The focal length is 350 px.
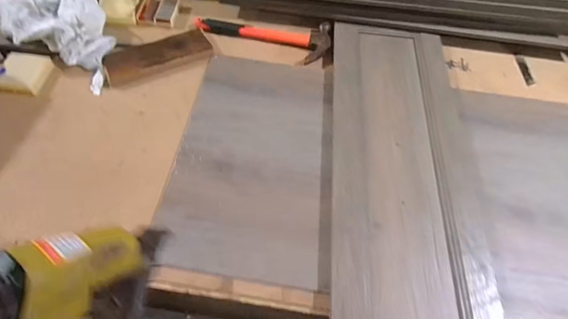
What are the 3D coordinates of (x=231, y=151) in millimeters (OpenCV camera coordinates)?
(-78, -12, 524)

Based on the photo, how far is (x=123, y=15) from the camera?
64.3 centimetres

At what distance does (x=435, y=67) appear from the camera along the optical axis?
62.2 centimetres

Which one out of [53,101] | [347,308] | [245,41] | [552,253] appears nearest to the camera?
[347,308]

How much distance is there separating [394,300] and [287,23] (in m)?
0.520

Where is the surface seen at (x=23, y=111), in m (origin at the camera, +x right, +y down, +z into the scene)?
(-0.435, -0.080, 0.573)

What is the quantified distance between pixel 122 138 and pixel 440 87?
20.61 inches

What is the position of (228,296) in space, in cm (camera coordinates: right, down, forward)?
(-6.7, 16.6, 43.5)

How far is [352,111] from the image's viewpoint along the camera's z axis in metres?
0.564

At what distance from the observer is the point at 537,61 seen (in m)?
0.671

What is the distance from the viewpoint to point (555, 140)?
0.562 metres

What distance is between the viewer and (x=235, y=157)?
52.0 cm

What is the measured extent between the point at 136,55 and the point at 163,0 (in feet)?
0.531

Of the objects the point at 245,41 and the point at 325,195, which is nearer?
the point at 325,195

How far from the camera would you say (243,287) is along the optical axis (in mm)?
436

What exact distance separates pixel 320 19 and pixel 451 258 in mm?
471

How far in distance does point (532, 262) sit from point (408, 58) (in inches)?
14.45

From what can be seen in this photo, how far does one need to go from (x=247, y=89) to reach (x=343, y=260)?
1.021ft

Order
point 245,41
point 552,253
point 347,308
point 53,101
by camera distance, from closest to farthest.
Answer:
point 347,308, point 552,253, point 53,101, point 245,41

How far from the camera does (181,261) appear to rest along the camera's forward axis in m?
0.432

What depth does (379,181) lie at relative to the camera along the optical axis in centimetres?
50.7

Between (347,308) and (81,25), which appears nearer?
(347,308)

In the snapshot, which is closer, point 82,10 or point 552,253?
point 552,253
